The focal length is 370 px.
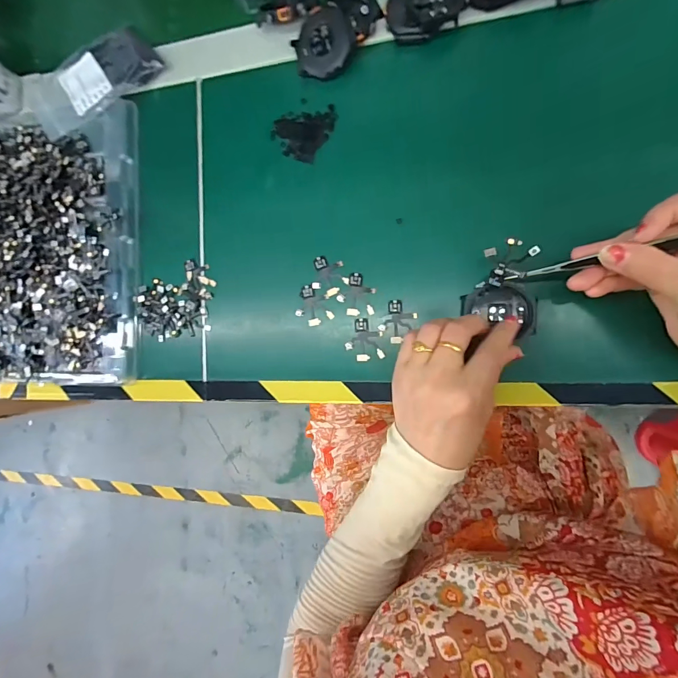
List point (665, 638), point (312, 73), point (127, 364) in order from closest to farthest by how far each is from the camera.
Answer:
1. point (665, 638)
2. point (312, 73)
3. point (127, 364)

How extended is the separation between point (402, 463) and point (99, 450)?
4.776ft

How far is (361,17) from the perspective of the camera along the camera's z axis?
30.7cm

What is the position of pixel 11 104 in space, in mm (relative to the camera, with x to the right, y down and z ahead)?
(-348, -250, 392)

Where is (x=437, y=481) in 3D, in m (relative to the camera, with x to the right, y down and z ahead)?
(0.070, 0.101, 0.262)

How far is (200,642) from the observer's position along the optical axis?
1161 mm

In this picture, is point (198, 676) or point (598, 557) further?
point (198, 676)

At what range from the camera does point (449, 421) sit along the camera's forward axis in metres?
0.243

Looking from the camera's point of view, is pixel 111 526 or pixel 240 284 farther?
pixel 111 526

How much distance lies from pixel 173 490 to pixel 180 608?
1.234ft

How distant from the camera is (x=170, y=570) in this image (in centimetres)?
123.6

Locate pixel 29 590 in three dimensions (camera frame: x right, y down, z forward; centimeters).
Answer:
(-113.1, 91.9, 134.7)

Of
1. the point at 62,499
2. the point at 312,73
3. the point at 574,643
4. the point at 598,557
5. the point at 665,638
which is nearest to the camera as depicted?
the point at 665,638

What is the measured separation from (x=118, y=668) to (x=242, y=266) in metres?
1.656

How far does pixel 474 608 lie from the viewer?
218 millimetres

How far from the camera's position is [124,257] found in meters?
0.351

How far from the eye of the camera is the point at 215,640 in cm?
115.1

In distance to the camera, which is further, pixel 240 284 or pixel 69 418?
pixel 69 418

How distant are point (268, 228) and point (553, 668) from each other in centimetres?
34.3

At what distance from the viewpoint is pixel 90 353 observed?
357mm

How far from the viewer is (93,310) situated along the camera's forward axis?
35.3 cm

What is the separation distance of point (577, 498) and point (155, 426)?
1.286 m

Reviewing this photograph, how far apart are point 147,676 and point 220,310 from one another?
1.549 m
